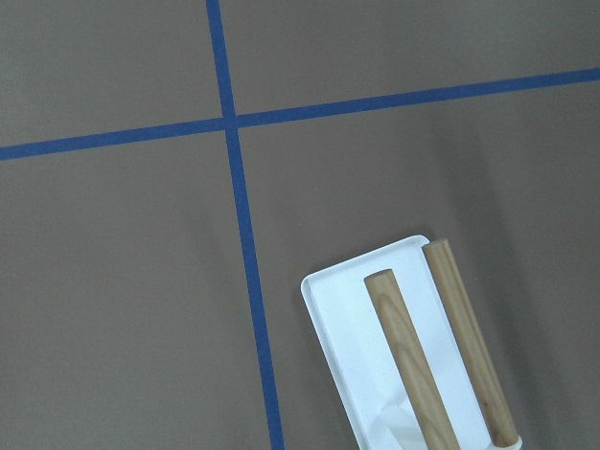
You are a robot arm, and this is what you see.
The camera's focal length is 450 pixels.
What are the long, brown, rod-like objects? Wooden sticks
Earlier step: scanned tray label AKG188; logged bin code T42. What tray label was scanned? AKG188
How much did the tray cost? I can't tell its price from the photo.
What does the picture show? A white tray with two wooden sticks sits on a grey-brown surface marked with crossing blue lines.
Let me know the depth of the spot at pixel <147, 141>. ~341 mm
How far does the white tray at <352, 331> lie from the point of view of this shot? ~341 mm
